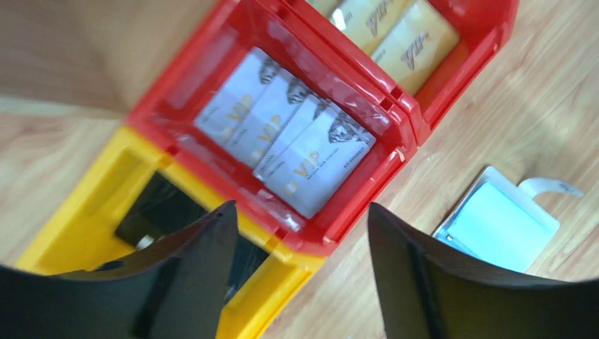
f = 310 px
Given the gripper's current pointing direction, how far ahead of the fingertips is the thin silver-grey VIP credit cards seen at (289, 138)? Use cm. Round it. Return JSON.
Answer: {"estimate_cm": 11}
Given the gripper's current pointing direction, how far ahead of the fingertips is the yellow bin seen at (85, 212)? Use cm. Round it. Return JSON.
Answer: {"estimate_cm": 3}
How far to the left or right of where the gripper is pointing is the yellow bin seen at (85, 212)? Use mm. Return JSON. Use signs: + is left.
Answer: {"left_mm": 148}
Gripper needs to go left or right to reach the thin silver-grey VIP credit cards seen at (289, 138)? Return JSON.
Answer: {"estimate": "left"}
